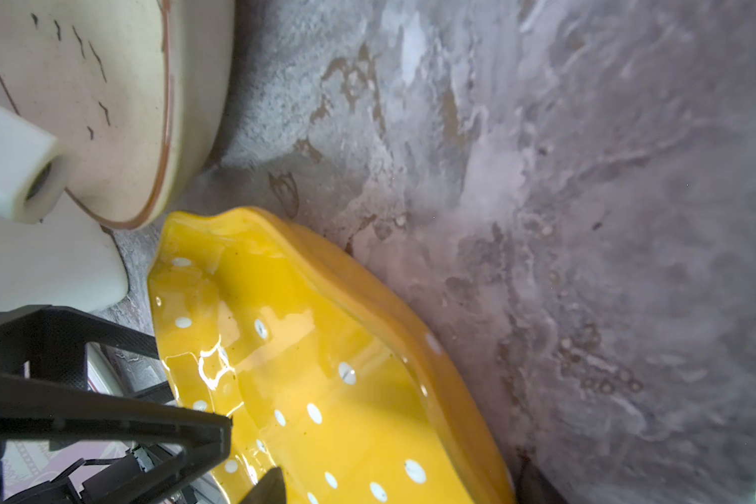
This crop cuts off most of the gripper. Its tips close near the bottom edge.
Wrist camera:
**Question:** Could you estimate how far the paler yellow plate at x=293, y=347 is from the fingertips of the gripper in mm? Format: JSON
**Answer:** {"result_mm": 61}

